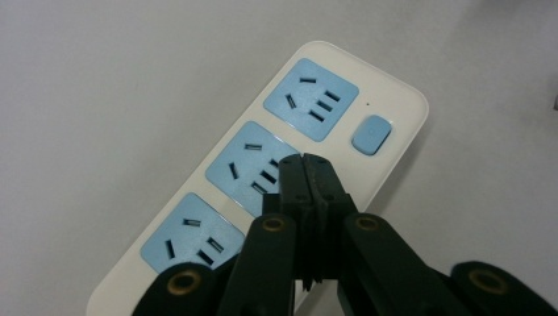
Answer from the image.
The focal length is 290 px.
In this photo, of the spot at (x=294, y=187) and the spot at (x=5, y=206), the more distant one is the spot at (x=5, y=206).
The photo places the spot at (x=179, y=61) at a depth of 18.8 cm.
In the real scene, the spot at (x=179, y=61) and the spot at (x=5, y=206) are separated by 13.3 cm, point to point.
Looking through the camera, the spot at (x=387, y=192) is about 14.6 cm away.
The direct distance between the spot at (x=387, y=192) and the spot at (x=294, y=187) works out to 8.0 cm.
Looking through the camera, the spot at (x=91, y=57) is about 19.7 cm away.
